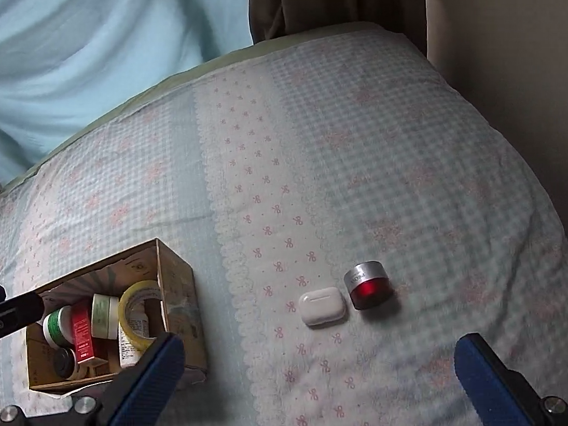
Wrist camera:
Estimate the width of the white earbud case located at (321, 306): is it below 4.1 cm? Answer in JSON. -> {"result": false}
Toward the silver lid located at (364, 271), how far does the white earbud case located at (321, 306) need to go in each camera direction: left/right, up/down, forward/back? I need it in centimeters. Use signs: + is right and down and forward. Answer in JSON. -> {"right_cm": 5.1, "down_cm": -4.7, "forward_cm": -2.1}
